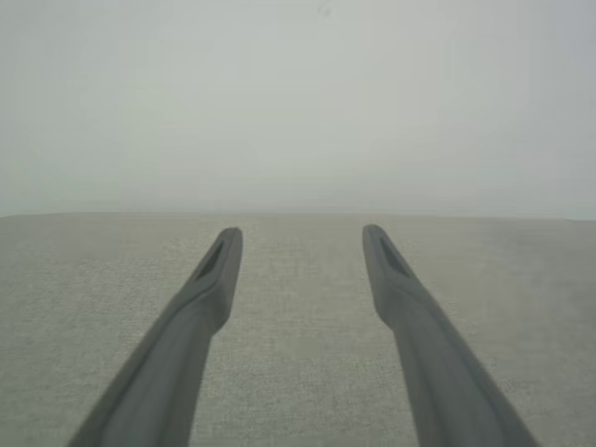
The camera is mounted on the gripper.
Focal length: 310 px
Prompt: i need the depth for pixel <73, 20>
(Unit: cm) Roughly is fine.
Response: about 40 centimeters

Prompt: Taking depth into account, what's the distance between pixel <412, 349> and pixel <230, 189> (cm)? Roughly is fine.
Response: about 52 centimeters

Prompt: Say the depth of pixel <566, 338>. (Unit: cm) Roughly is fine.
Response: about 24 centimeters

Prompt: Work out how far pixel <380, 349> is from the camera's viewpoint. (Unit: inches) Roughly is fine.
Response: about 9 inches

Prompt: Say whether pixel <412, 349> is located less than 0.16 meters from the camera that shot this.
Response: yes

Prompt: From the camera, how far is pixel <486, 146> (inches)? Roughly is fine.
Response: about 22 inches

